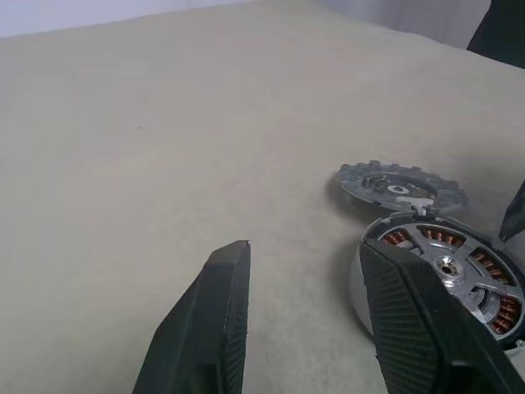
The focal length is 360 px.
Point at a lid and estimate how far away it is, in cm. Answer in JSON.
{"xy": [396, 186], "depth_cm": 23.9}
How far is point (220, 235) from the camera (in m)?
0.221
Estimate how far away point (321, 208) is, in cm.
24.6
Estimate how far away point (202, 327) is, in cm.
6.6
